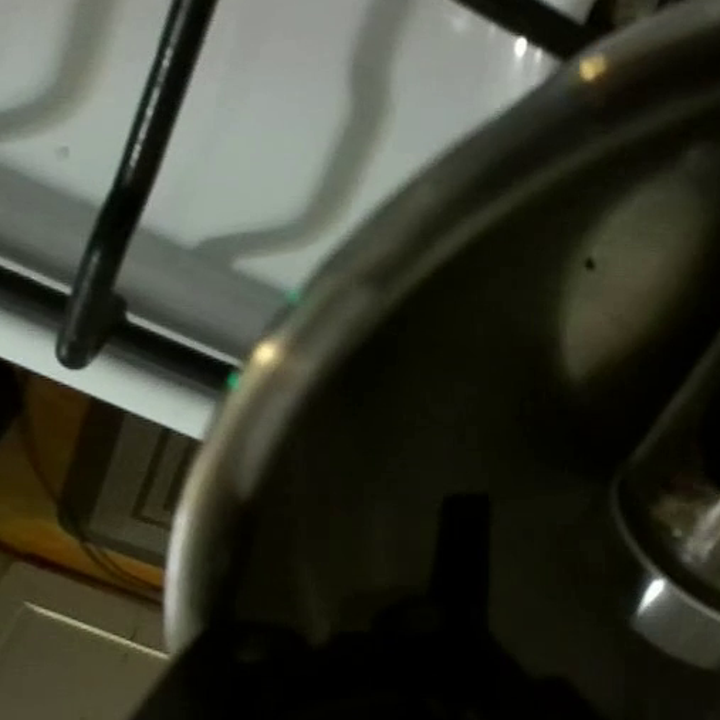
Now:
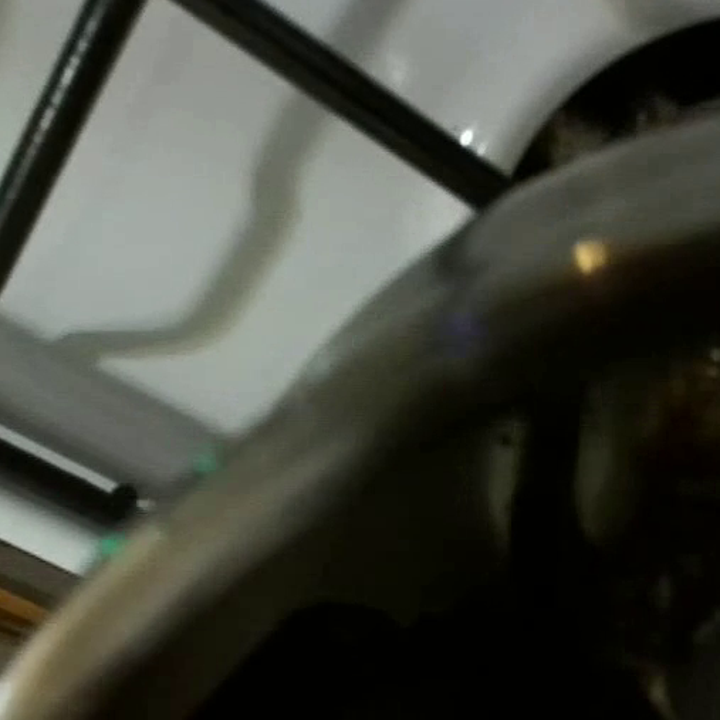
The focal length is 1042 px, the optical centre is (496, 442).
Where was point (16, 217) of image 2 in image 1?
[160, 114]
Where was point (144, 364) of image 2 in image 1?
[272, 260]
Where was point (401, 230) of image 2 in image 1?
[482, 108]
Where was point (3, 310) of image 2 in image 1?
[151, 218]
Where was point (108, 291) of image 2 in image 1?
[235, 197]
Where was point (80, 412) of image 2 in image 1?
[222, 309]
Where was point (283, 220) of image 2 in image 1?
[378, 112]
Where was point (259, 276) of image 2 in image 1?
[362, 167]
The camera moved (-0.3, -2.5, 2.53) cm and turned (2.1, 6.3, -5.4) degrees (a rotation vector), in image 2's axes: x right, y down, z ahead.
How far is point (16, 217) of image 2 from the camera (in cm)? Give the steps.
Same point in image 1: (160, 114)
Lens distortion: small
Corrected for the turn = (160, 114) rotated by (-2.1, -6.3, 5.4) degrees = (66, 107)
Parallax in y = 107 - 217 = -110 px
Pixels from centre = 107 - 442 = -335 px
Depth = (focal length * move down - pixels from centre * move ahead) / parallax = (1042 * (-2.5) - (-335) * 2.53) / (-110) = (-2605 - (-847.55)) / (-110) = -1757.45 / (-110) = 16.0 cm
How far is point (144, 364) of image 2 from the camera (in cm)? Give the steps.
Same point in image 1: (272, 260)
Lens distortion: small
Corrected for the turn = (272, 260) rotated by (-2.1, -6.3, 5.4) degrees = (168, 268)
Parallax in y = 268 - 364 = -96 px
Pixels from centre = 268 - 442 = -174 px
Depth = (focal length * move down - pixels from centre * move ahead) / parallax = (1042 * (-2.5) - (-174) * 2.53) / (-96) = (-2605 - (-440.22)) / (-96) = -2164.78 / (-96) = 22.5 cm
